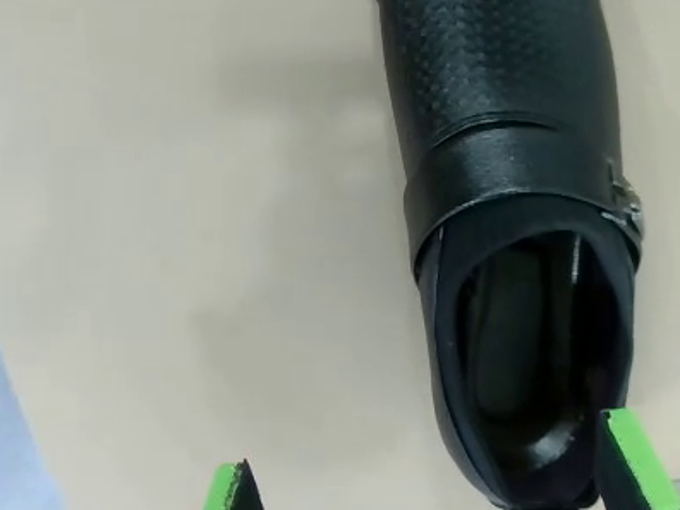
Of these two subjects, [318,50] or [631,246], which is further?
[318,50]

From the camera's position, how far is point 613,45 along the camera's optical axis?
23.3 centimetres

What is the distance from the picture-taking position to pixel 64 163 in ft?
0.870

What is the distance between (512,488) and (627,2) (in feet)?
0.655

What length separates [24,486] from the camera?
145.7 centimetres

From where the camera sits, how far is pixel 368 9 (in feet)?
0.778

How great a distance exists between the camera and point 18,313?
29.0 cm

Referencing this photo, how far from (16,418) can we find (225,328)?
1388 millimetres

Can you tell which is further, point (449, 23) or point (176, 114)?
point (176, 114)

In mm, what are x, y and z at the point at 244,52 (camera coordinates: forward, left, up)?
(246, 39, 84)

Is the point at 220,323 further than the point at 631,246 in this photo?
Yes

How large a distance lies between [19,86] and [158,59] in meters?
0.071

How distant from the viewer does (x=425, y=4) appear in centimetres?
19.5

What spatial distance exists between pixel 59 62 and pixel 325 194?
13.5 cm

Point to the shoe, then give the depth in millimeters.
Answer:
(514, 163), 174 millimeters

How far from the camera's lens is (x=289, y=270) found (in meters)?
0.272

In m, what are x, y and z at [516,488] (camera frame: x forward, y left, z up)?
(0.203, -0.063, -0.082)

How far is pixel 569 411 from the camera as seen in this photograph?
228 mm
